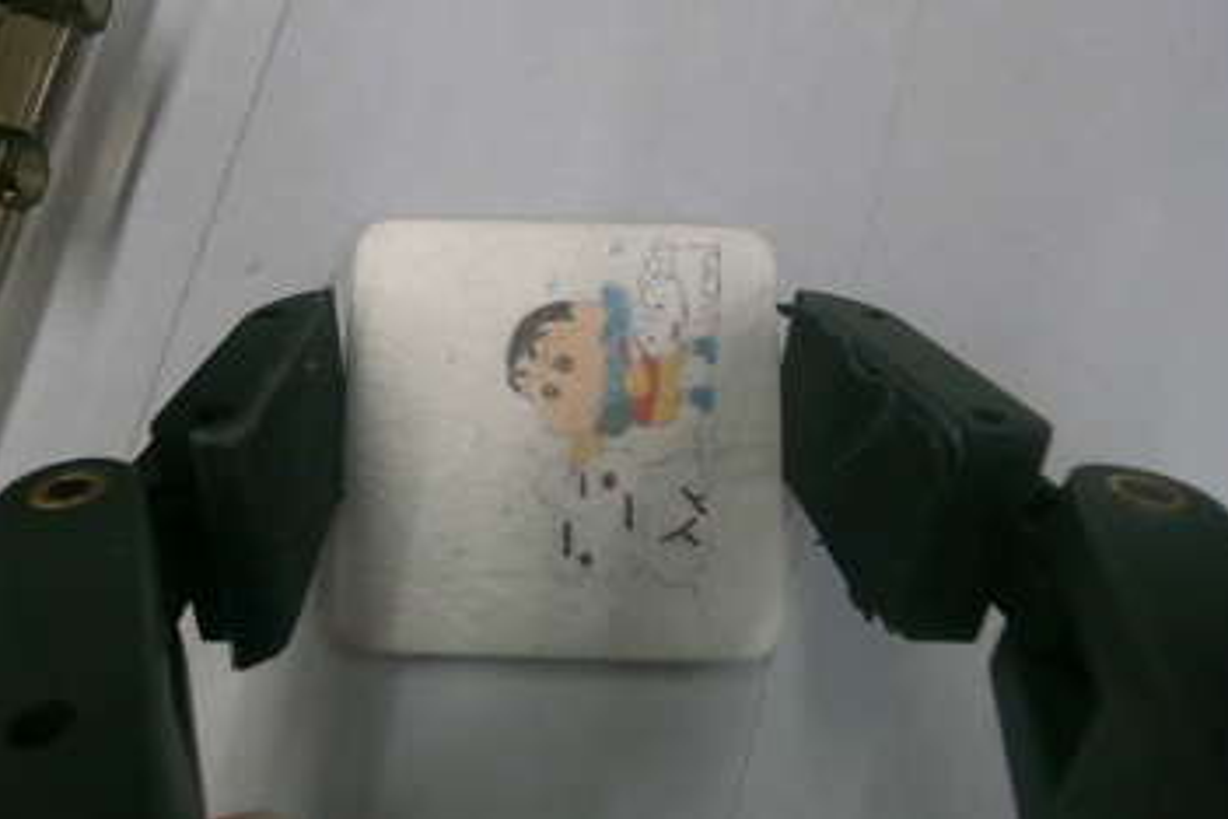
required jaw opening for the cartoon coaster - 2.0 inches.
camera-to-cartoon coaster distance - 3.5 inches.
